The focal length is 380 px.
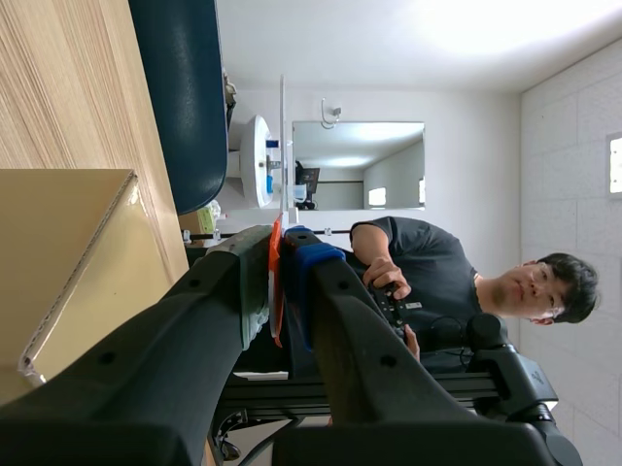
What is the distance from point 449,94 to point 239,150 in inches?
58.28

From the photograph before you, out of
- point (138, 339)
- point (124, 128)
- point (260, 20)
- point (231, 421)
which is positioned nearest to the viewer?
point (138, 339)

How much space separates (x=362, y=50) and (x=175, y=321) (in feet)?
7.422

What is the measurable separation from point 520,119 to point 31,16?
2.922m

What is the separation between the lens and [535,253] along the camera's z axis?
2466 millimetres

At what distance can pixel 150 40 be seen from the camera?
1.491 feet

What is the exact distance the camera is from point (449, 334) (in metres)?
0.998

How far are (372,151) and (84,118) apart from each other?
9.406 feet

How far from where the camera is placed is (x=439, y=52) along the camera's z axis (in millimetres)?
2076

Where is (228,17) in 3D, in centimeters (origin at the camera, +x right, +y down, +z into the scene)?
(-41.3, -100.2, 177.2)

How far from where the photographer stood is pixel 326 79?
2.440 metres

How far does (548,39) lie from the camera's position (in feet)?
6.229

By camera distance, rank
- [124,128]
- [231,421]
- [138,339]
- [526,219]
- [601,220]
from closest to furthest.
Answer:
[138,339] → [124,128] → [231,421] → [601,220] → [526,219]

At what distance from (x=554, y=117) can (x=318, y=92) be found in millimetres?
1493

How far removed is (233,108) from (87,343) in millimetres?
2378

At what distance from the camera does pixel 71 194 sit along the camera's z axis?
5.90 inches

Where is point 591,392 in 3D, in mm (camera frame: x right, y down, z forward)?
(1483, 876, 2027)

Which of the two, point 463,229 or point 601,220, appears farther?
point 463,229

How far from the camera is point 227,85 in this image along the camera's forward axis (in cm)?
203.5

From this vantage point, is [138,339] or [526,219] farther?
[526,219]

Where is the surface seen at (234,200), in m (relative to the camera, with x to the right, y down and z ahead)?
(-0.508, -0.188, 2.364)

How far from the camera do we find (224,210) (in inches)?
93.05

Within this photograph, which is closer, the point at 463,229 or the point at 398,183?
the point at 463,229
